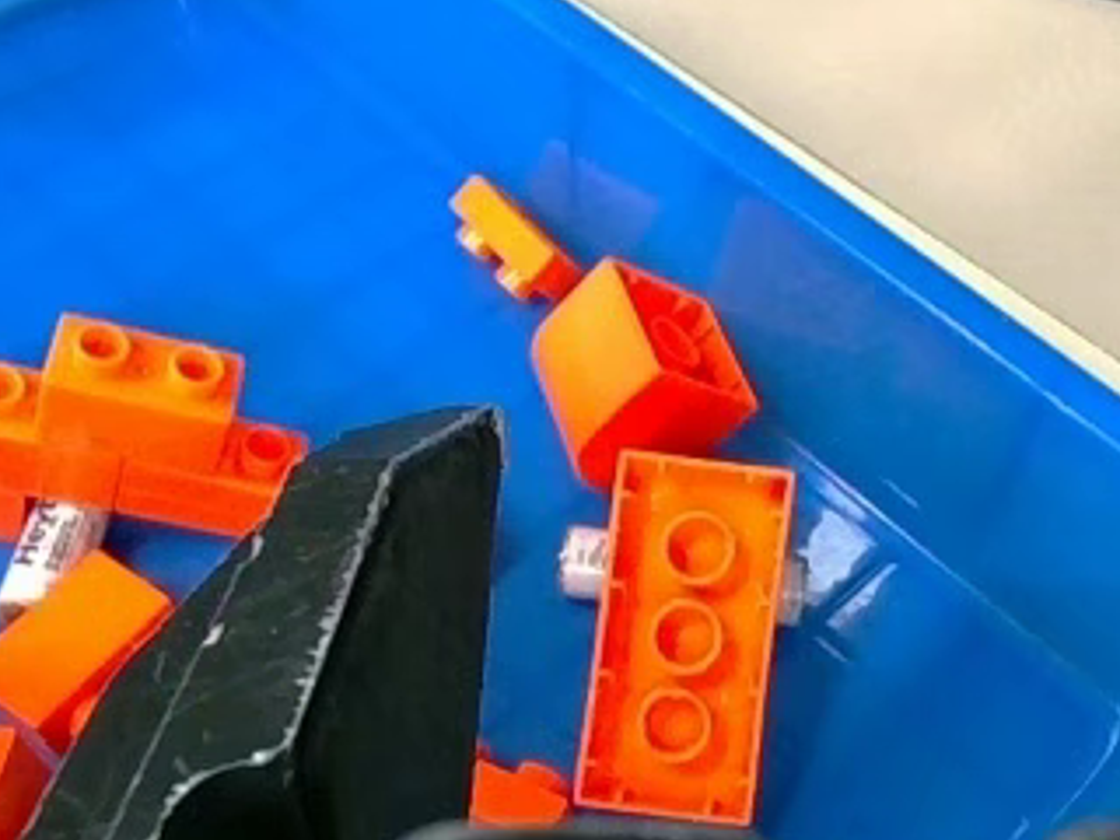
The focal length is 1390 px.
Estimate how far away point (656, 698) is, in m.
0.21
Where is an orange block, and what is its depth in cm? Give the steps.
Location: (698, 533)
Edges: (599, 628), (773, 650)
Span in the image = sqrt((773 - 599)**2 + (650 - 628)**2) = 175 px
Real span ~ 2.8 cm
Distance from the camera = focal length * real span / span in the image = 1390 * 2.8 / 175 = 22.2 cm
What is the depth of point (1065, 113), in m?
0.35
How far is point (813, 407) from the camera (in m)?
0.25
